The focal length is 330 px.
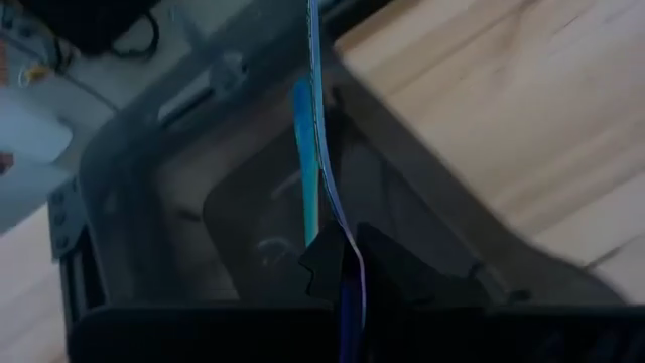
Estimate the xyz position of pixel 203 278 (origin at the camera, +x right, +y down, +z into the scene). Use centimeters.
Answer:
(-7.8, 6.1, 20.9)

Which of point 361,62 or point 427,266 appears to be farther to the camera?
point 361,62

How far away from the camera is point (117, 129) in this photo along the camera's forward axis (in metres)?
0.229

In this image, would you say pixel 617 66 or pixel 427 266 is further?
pixel 617 66

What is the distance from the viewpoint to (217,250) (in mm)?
213

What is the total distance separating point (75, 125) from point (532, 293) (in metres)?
2.172

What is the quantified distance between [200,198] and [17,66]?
2763mm

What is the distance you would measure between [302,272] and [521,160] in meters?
0.153

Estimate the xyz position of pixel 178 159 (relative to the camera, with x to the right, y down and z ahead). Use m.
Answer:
(-0.111, -0.019, 0.247)

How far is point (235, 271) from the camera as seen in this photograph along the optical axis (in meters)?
0.204

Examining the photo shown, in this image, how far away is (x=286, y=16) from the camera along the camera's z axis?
22.6 cm

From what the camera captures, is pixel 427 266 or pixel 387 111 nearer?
pixel 427 266

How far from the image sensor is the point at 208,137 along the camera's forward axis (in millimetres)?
246

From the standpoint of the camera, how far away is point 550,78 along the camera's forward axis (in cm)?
18.1

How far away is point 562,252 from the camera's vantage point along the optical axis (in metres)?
0.152

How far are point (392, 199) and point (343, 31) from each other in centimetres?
13.8

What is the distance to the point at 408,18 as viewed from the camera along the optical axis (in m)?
0.227

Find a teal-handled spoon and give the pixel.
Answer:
[305, 151]
